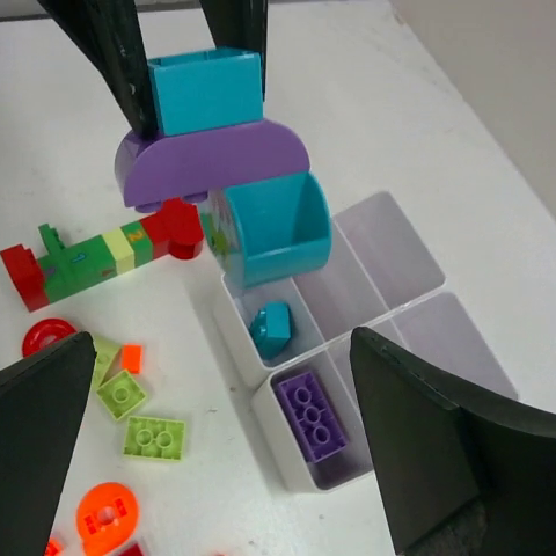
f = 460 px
Based on the photo, which is closer to the gripper's fingertips: the teal lego at (207,89) or the lime green brick at (154,439)?

the teal lego

Horizontally, relative to the long purple lego brick at (302,400), is the teal lego at (207,89) left or right in the picture?

left

To get the teal lego at (207,89) onto the long purple lego brick at (302,400), is the required image direction down or up?

down

Judging by depth from the camera, is the teal lego at (207,89) farther or closer than the long purple lego brick at (302,400)?

closer

